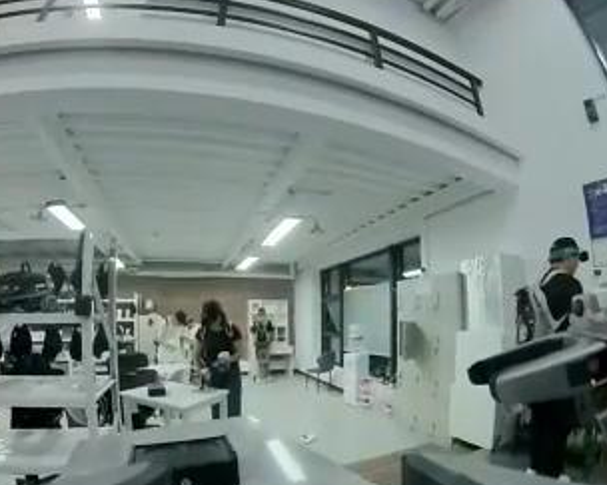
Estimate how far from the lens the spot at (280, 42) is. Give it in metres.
1.81 m
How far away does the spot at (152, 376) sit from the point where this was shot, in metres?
2.62 m
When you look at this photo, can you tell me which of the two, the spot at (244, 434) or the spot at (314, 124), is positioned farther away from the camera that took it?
the spot at (314, 124)
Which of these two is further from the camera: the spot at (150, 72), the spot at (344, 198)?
the spot at (344, 198)
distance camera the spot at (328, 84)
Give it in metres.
1.99 m
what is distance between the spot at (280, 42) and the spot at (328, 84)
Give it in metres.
0.40 m
